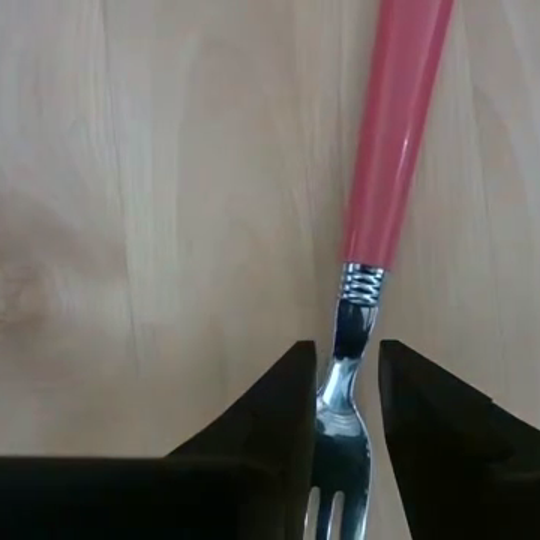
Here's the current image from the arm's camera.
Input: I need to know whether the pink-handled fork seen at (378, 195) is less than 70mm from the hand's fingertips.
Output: yep
